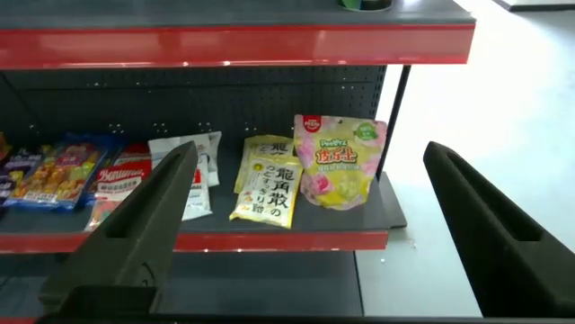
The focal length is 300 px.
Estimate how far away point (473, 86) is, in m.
1.81
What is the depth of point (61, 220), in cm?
62.9
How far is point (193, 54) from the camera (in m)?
0.31
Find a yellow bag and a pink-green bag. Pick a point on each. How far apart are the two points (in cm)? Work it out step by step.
Yellow bag: at (268, 180), depth ≈ 67.0 cm
Pink-green bag: at (340, 161), depth ≈ 57.4 cm
Difference across the image ≈ 15.2 cm
Depth difference = 67.0 - 57.4 = 9.6 cm
Straight-line distance = √(difference across the image² + depth difference²) = √(15.2² + 9.6²) = 18.0 cm
